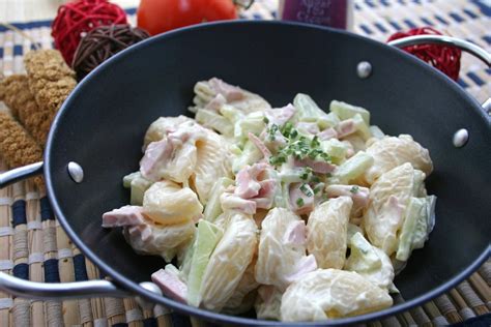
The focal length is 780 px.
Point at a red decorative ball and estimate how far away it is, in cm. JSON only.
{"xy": [433, 52], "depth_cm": 44.4}
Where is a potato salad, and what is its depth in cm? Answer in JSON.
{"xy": [277, 205], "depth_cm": 35.4}
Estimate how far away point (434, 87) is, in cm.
39.3
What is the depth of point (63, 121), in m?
0.350
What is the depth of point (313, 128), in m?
0.397
